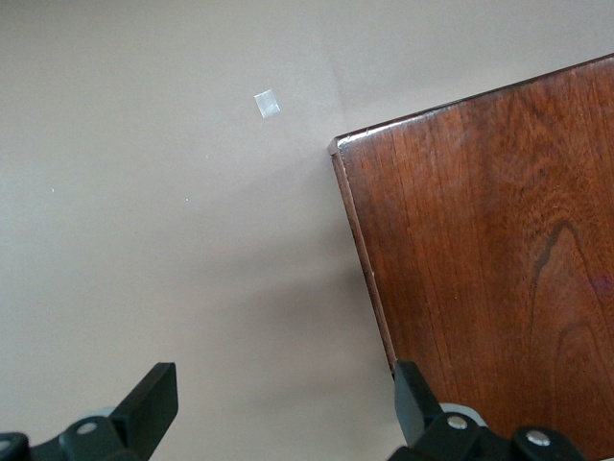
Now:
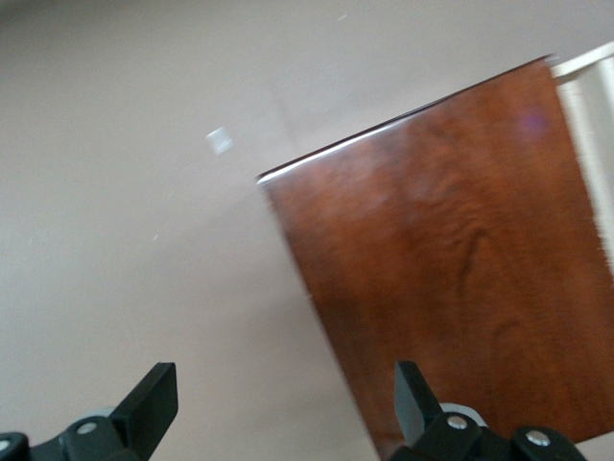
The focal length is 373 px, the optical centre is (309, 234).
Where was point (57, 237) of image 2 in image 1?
[83, 189]
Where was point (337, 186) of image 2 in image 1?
[419, 158]
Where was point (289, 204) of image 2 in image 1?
[365, 172]
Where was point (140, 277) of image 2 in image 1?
[167, 239]
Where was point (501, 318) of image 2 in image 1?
[570, 316]
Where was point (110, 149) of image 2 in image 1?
[149, 100]
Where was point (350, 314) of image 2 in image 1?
[414, 297]
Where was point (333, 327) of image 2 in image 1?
[394, 308]
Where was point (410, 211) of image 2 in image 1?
[493, 194]
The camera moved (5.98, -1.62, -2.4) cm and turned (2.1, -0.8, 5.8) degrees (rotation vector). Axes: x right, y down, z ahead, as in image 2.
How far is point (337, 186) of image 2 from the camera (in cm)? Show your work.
In image 1: (419, 158)
Lens distortion: small
Without the rotation = (419, 158) rotated by (-2.1, 0.8, -5.8) degrees = (416, 161)
Disparity in x = 416 - 337 = 79 px
Pixels from centre = 416 - 309 = 107 px
Depth = (focal length × move right - pixels from centre × move ahead) / disparity = (373 × 5.98 - 107 × (-2.4)) / 79 = (2230.54 - (-256.8)) / 79 = 2487.34 / 79 = 31.5 cm
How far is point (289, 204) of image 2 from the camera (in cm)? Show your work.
In image 1: (365, 172)
Lens distortion: small
Without the rotation = (365, 172) rotated by (-2.1, 0.8, -5.8) degrees = (364, 180)
Disparity in x = 364 - 289 = 75 px
Pixels from centre = 364 - 309 = 55 px
Depth = (focal length × move right - pixels from centre × move ahead) / disparity = (373 × 5.98 - 55 × (-2.4)) / 75 = (2230.54 - (-132)) / 75 = 2362.54 / 75 = 31.5 cm
